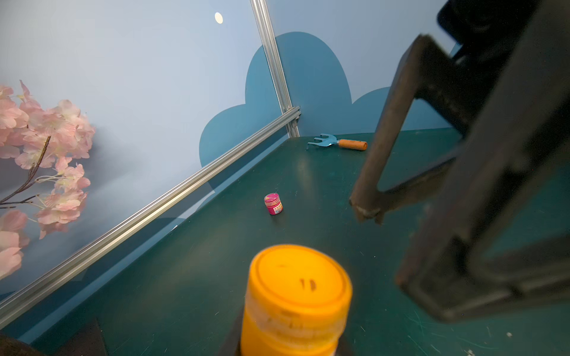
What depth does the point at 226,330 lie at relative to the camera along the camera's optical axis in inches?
10.20

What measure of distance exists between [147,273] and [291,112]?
0.60 m

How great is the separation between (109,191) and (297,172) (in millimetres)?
430

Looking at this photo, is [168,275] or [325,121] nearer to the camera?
[168,275]

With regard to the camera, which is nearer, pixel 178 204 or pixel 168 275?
pixel 168 275

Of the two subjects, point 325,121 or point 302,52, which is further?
point 325,121

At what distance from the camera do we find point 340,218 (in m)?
0.35

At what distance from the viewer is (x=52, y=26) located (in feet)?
1.08

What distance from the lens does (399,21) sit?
0.45 m

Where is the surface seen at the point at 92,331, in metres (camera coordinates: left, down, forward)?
(0.305, 0.207, 0.321)

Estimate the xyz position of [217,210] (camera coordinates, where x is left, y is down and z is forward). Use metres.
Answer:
(0.160, 0.040, 0.506)

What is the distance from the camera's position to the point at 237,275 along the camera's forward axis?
12.80 inches

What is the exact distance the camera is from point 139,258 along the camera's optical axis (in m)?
0.45

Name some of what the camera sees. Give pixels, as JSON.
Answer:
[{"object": "jar", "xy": [296, 302]}]

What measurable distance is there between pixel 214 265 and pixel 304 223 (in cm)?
17.6

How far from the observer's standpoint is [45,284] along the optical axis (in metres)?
0.36

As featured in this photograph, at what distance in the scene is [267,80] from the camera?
677mm

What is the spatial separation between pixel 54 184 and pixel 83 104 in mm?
158
